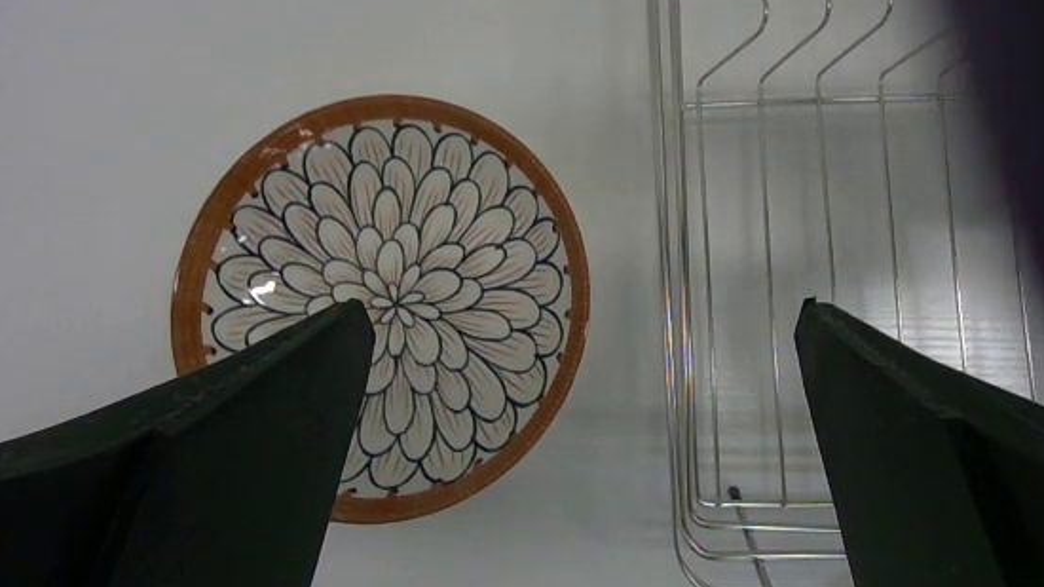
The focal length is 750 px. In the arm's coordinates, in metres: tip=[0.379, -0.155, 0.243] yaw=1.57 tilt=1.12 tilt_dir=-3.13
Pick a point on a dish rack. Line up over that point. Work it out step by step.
Dish rack: pixel (822, 170)
Going straight down, the gripper lands at: (607, 376)
Gap right in the image ≈ 0.114 m
Gap up in the image ≈ 0.105 m
Image right, in the arm's axes = (cos(yaw), sin(yaw)) = (cos(1.57), sin(1.57)) = (0.001, 1.000)
Image up, in the arm's axes = (-sin(yaw), cos(yaw)) = (-1.000, 0.001)
Move = gap right × image right + gap up × image up = 0.114 × (0.001, 1.000) + 0.105 × (-1.000, 0.001) = (-0.105, 0.114) m
Target = tip + move = (0.379, -0.155) + (-0.105, 0.114) = (0.274, -0.041) m
Length of the move = √((-0.105)² + 0.114²) = 0.155 m
Lined up to begin with (within 0.02 m)? 0.155 ≥ 0.02, so no
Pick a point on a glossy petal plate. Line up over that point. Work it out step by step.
Glossy petal plate: pixel (401, 206)
Going straight down, the gripper lands at: (607, 376)
Gap right in the image ≈ -0.107 m
Gap up in the image ≈ 0.088 m
Image right, in the arm's axes = (cos(yaw), sin(yaw)) = (cos(1.57), sin(1.57)) = (0.001, 1.000)
Image up, in the arm's axes = (-sin(yaw), cos(yaw)) = (-1.000, 0.001)
Move = gap right × image right + gap up × image up = -0.107 × (0.001, 1.000) + 0.088 × (-1.000, 0.001) = (-0.088, -0.107) m
Target = tip + move = (0.379, -0.155) + (-0.088, -0.107) = (0.291, -0.262) m
Length of the move = √((-0.088)² + (-0.107)²) = 0.139 m
Lined up to begin with (within 0.02 m)? 0.139 ≥ 0.02, so no
